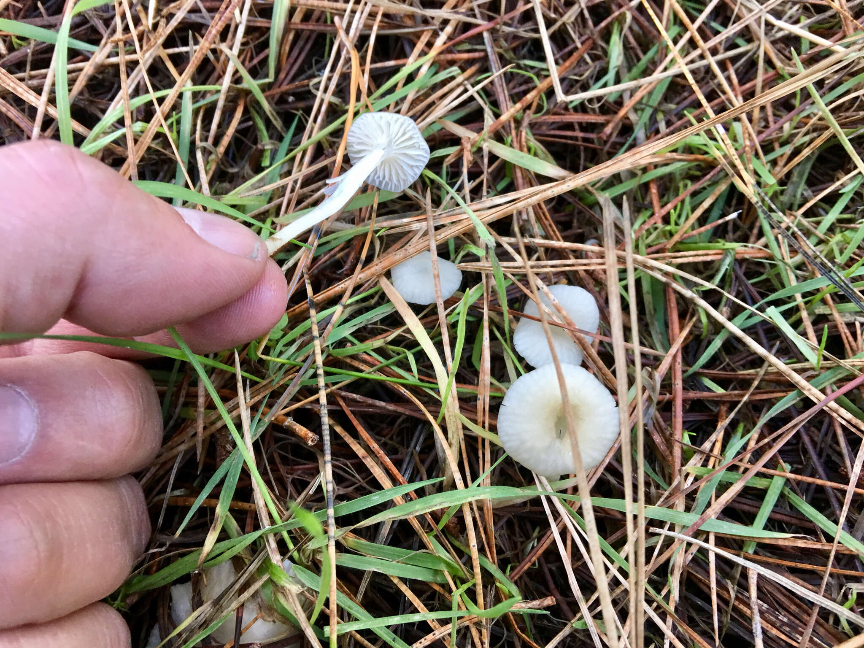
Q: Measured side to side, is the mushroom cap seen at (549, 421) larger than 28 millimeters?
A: nope
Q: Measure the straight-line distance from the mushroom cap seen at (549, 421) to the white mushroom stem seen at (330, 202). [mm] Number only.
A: 45
